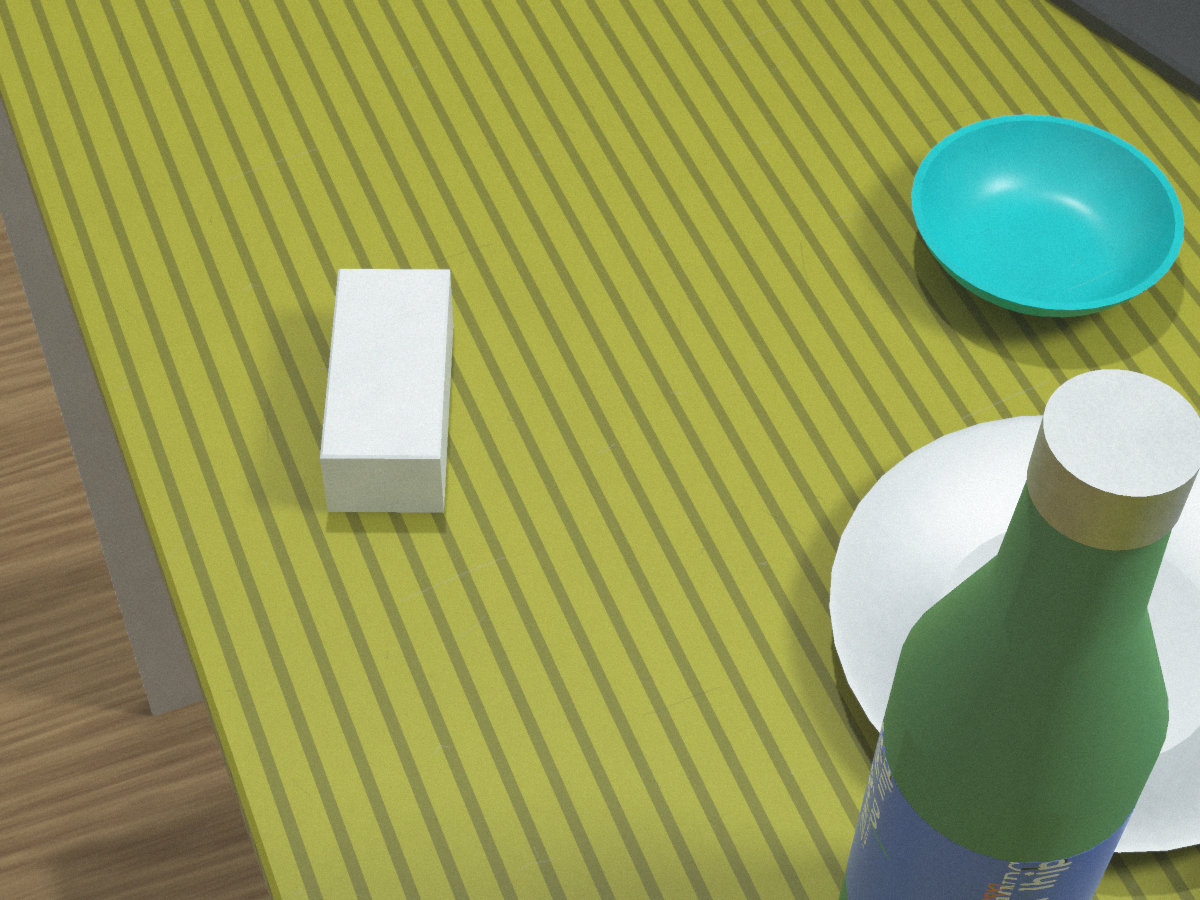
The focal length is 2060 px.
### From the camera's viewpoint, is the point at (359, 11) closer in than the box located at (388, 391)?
No

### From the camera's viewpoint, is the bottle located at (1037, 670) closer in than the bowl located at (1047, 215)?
Yes

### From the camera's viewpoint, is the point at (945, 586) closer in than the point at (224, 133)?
Yes

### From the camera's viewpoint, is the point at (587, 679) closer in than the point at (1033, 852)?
No

